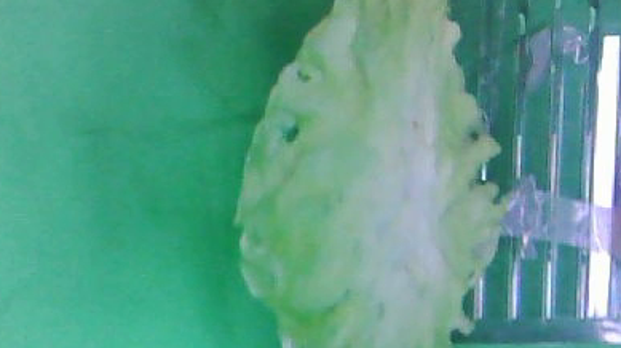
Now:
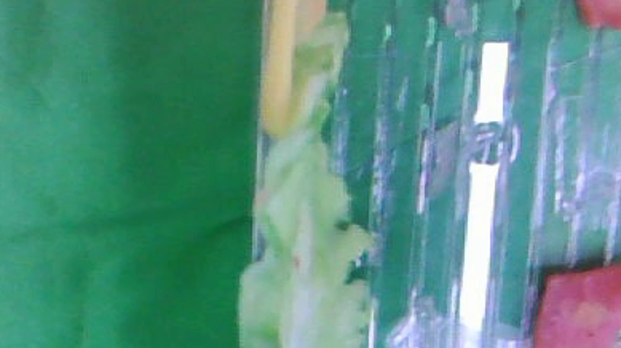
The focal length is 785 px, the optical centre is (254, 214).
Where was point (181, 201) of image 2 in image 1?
hidden
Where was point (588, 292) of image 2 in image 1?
out of view
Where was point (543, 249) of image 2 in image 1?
out of view
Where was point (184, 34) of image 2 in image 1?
out of view
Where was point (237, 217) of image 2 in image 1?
hidden
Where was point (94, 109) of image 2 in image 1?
[259, 27]
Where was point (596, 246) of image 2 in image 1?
out of view
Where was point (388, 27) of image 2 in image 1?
out of view
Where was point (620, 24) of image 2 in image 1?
out of view
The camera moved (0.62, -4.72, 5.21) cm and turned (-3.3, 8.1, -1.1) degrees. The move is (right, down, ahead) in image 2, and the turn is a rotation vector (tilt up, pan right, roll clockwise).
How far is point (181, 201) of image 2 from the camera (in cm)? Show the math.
In image 1: hidden, so can't triangulate
Depth: about 19.1 cm
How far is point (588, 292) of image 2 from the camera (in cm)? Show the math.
In image 1: out of view, so can't triangulate
Depth: about 20.7 cm
